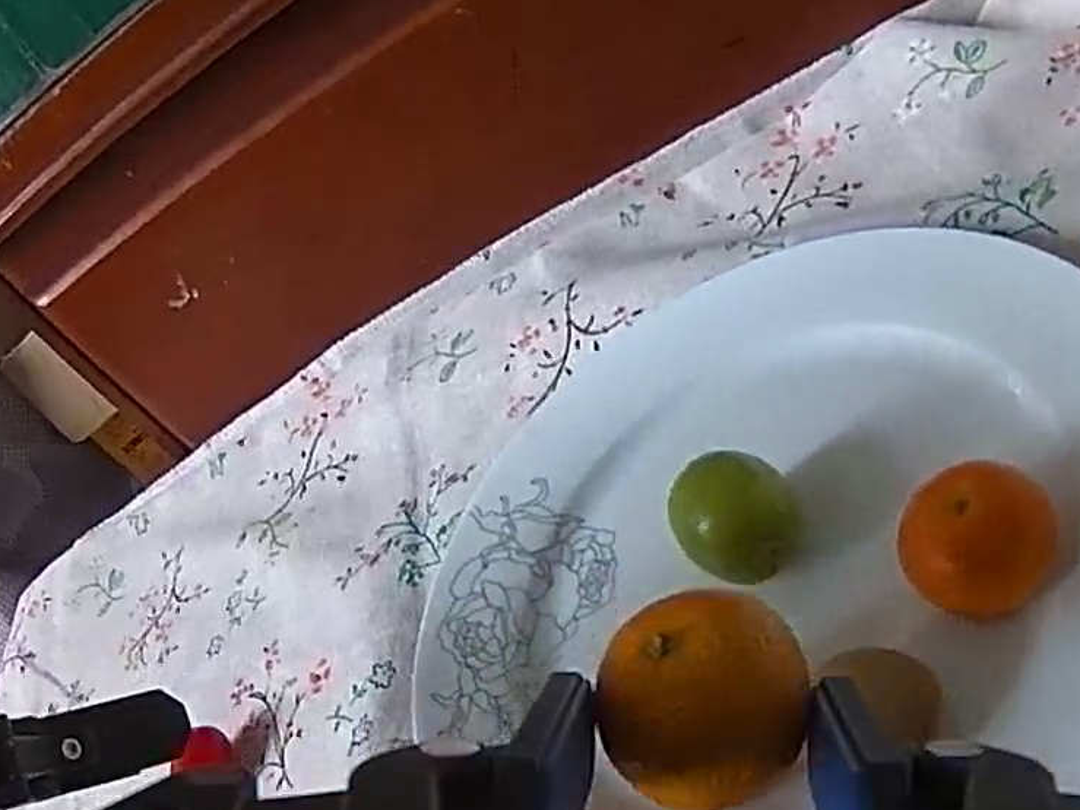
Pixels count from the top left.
Question: If the rule is 'grab the orange at (705, 679) unless it is farther from the camera than the green fruit at (737, 527)', should the orange at (705, 679) be grabbed?
Answer: Yes

Question: If two balls were rolled at equal speed straight from the camera, one to the green fruit at (737, 527) and one to the orange at (705, 679), which object would be hit first, the orange at (705, 679) or the green fruit at (737, 527)?
Answer: The orange

